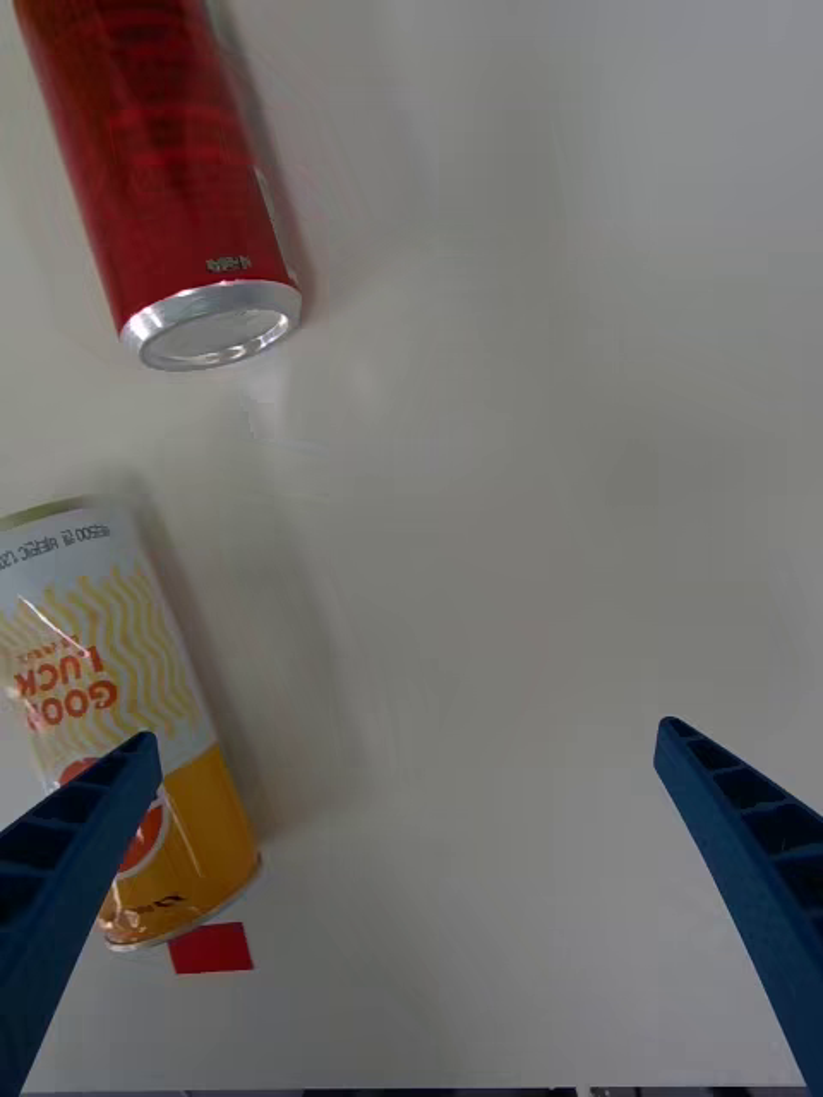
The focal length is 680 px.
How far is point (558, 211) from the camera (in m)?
0.19
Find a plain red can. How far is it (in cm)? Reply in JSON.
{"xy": [160, 180], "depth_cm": 16.6}
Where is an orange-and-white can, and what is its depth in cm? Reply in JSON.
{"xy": [120, 719], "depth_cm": 19.3}
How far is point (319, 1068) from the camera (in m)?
0.24
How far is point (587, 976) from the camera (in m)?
0.21
